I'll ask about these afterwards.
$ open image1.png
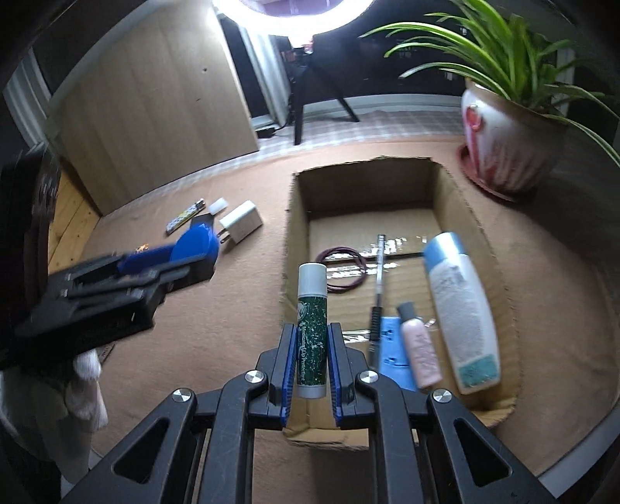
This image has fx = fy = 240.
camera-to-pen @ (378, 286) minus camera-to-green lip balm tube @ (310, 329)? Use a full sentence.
The distance from the camera to the pen @ (378, 286) exceeds that to the green lip balm tube @ (310, 329) by 4 inches.

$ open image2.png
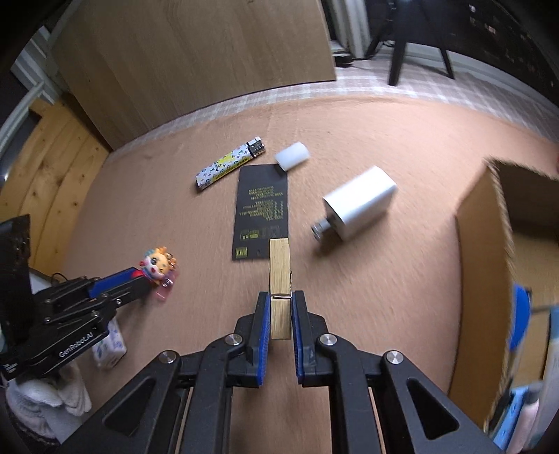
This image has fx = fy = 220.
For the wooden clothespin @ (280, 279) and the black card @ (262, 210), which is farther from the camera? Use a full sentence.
Comparing the wooden clothespin @ (280, 279) with the black card @ (262, 210), the object at greater depth is the black card.

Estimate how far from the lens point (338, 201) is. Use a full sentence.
Measured from the camera, point (338, 201) is 5 inches away.

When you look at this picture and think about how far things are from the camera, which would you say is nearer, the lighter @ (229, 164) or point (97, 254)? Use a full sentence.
Weighing the lighter @ (229, 164) against point (97, 254) for camera distance, the nearer is the lighter @ (229, 164).

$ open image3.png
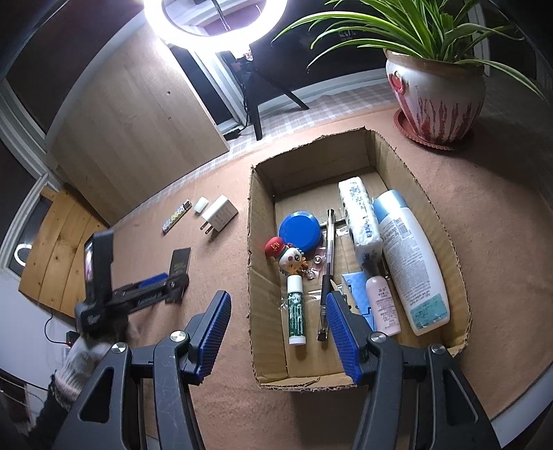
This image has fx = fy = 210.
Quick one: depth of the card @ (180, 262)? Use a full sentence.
The depth at the card @ (180, 262) is 13 inches.

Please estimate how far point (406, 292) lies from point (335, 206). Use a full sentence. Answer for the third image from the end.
The distance separating point (406, 292) and point (335, 206) is roughly 5 inches.

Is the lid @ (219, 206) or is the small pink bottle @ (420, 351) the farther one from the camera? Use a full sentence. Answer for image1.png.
Depth comparison of the lid @ (219, 206) and the small pink bottle @ (420, 351): the farther is the lid.

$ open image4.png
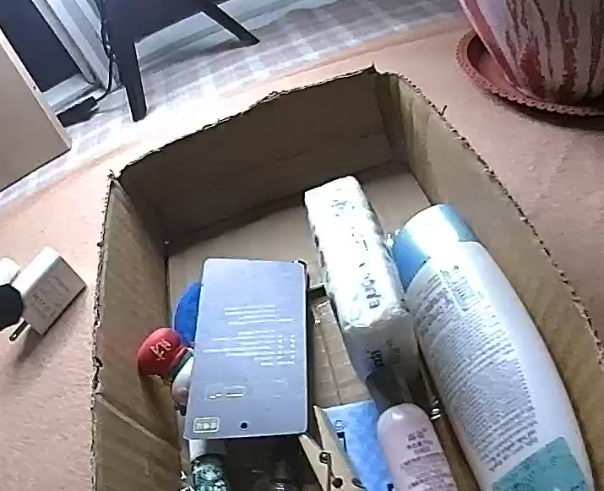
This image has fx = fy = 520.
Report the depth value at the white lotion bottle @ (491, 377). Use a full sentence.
The white lotion bottle @ (491, 377) sits 7 inches from the camera.

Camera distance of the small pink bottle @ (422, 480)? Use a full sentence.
Seen from the camera, the small pink bottle @ (422, 480) lies at a depth of 6 inches.

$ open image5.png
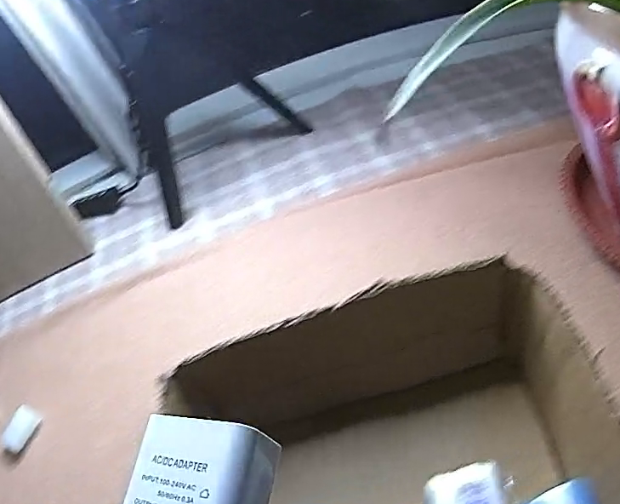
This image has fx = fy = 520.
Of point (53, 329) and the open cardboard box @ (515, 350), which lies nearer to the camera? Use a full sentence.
Between point (53, 329) and the open cardboard box @ (515, 350), the one more in the foreground is the open cardboard box @ (515, 350).

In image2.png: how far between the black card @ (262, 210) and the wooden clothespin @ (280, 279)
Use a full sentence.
The black card @ (262, 210) and the wooden clothespin @ (280, 279) sit about 4 inches from each other.

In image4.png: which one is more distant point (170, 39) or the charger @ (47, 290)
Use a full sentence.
Of point (170, 39) and the charger @ (47, 290), the more distant from the viewpoint is point (170, 39).

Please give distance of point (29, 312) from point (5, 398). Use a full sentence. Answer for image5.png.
Point (29, 312) and point (5, 398) are 4 inches apart.

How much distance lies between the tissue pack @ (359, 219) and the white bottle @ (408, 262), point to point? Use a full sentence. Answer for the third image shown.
The Euclidean distance from the tissue pack @ (359, 219) to the white bottle @ (408, 262) measures 2 inches.

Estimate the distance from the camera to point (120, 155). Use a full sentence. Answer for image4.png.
Point (120, 155) appears at a camera distance of 17 inches.

